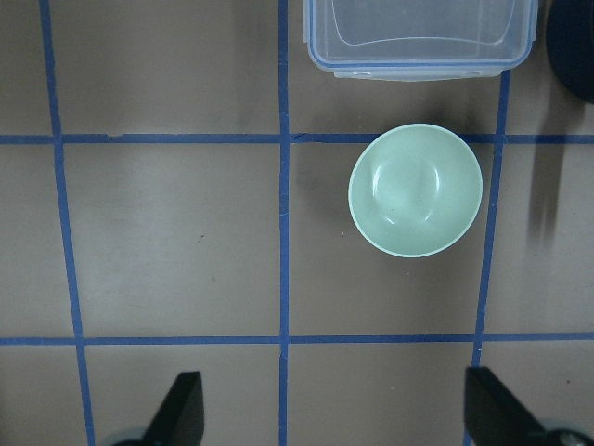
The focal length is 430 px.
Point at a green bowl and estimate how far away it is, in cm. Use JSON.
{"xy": [415, 186], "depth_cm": 47.9}
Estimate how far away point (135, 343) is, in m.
0.52
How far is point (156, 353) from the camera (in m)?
0.52
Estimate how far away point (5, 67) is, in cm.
44.7
